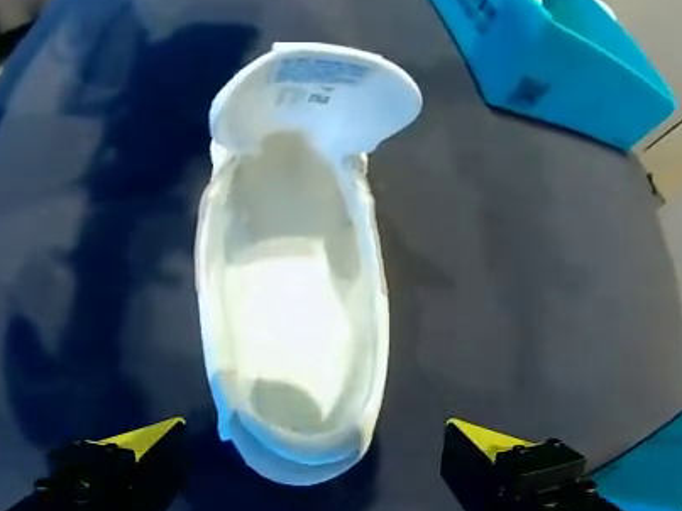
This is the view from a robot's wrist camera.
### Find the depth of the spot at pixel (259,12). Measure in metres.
The camera is 0.364m from the spot at pixel (259,12).

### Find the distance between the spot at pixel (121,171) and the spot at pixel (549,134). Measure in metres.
Estimated: 0.470m.

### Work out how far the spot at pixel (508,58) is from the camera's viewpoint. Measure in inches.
12.3in or so.

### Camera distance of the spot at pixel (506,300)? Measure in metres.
It's 0.278m away.

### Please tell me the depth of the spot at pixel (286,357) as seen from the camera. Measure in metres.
That's 0.221m.

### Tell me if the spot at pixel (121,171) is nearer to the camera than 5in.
Nope.

